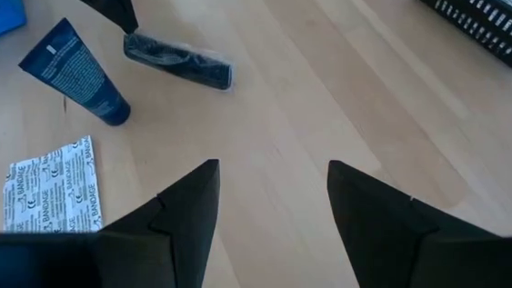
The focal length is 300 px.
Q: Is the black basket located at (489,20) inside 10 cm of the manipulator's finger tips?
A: No
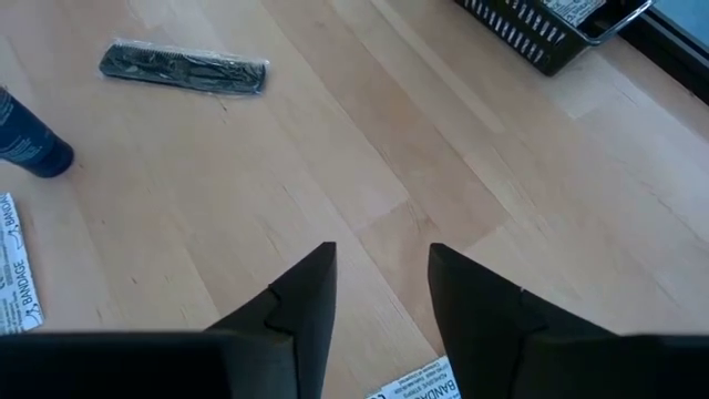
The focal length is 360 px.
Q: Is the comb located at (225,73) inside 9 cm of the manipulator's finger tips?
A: No
